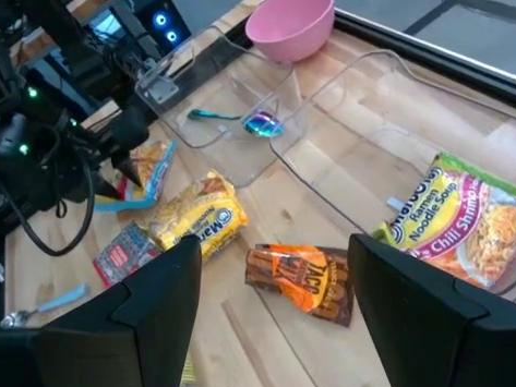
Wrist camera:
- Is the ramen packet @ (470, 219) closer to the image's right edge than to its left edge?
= yes
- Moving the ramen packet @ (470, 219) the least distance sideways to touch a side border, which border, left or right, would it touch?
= right
